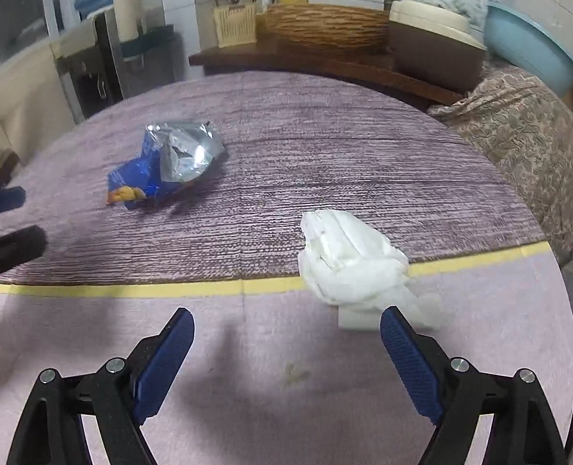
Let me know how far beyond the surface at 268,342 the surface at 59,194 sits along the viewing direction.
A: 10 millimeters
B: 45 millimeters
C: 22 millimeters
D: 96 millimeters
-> D
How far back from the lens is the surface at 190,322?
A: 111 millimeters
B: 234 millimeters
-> A
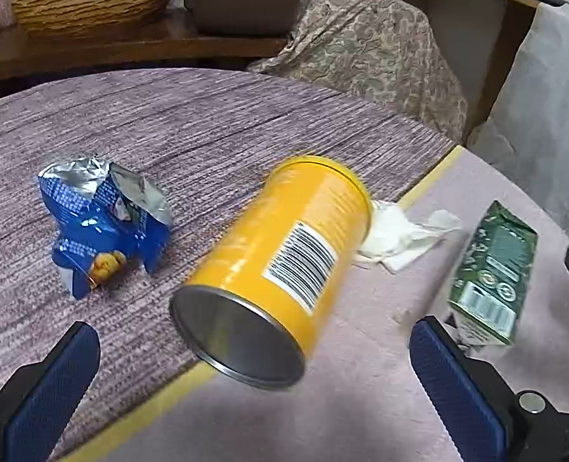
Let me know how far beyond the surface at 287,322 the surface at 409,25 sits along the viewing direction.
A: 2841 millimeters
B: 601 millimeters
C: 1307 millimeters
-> B
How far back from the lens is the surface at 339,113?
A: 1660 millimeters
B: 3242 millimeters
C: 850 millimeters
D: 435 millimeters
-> D
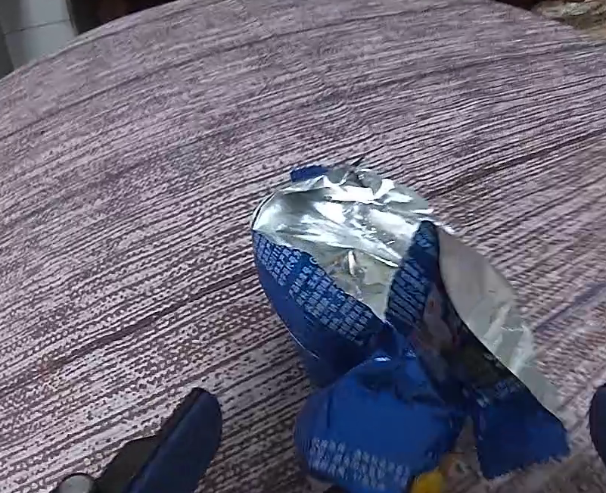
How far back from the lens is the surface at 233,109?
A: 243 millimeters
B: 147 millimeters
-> A
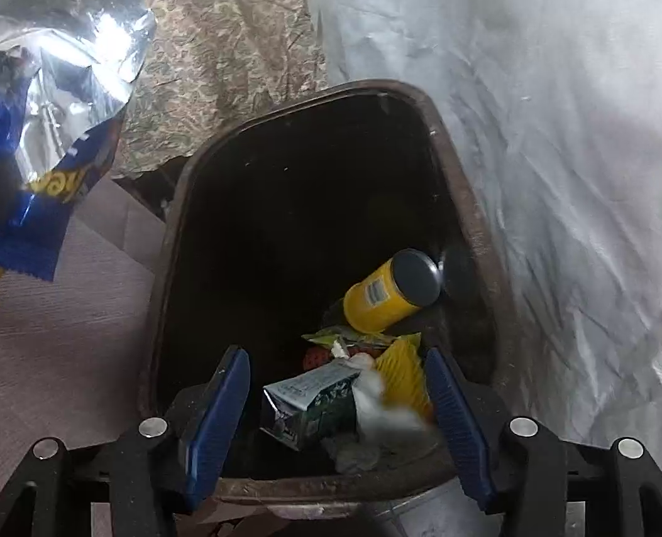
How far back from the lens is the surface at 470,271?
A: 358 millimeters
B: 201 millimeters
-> B
